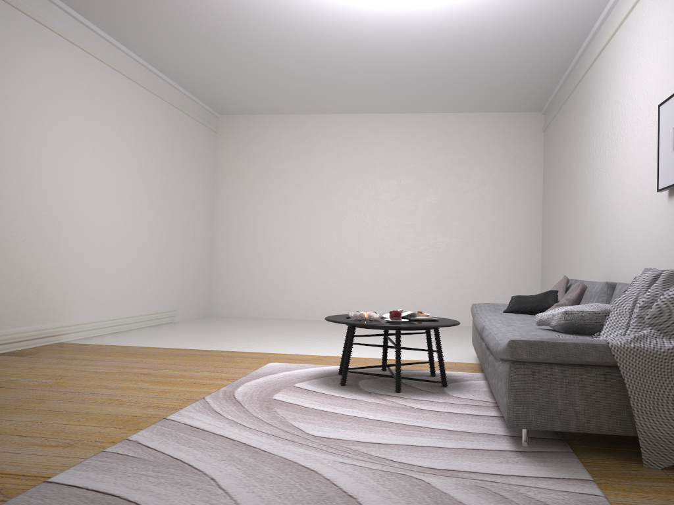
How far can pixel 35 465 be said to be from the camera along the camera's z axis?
7.26 feet

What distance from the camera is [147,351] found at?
17.0 ft

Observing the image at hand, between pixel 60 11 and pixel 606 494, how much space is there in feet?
19.5

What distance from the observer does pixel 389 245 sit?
8.90m

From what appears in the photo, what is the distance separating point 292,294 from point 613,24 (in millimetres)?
5773

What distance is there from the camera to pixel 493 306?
5319 millimetres

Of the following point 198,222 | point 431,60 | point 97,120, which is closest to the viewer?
point 97,120

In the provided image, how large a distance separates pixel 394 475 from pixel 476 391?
1.72 metres

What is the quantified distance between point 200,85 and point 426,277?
420 centimetres

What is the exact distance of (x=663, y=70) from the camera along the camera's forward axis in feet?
12.9

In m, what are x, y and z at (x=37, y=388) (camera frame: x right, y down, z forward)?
(-1.97, 0.83, 3.56)

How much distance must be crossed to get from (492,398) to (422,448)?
1175mm

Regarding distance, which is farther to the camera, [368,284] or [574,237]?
[368,284]

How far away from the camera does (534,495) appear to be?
2.03m

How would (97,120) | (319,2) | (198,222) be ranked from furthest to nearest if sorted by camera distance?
(198,222), (97,120), (319,2)

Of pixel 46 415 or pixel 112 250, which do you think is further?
pixel 112 250

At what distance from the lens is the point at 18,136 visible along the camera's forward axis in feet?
16.4

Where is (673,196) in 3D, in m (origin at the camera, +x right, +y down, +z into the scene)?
(1.99, -0.36, 3.71)

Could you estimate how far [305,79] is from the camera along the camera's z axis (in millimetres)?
7485

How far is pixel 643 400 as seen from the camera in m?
2.42

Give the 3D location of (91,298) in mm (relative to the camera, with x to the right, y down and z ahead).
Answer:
(-2811, 472, 6105)

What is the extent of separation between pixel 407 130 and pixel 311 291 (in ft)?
9.47

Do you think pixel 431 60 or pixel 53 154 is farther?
pixel 431 60
